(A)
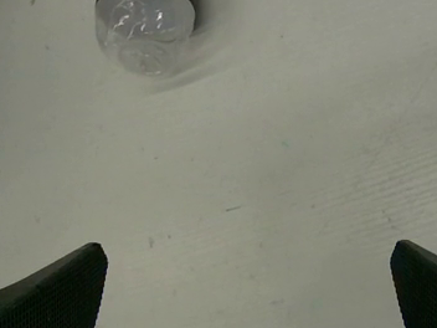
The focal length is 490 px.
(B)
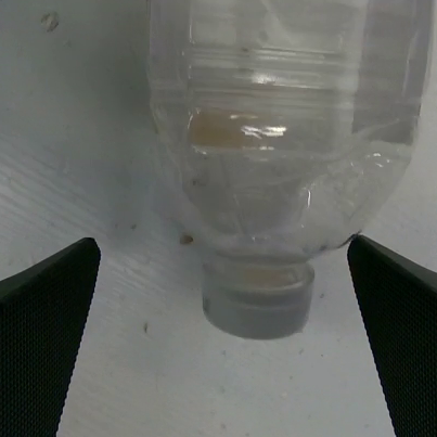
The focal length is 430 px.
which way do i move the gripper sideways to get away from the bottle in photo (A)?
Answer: right
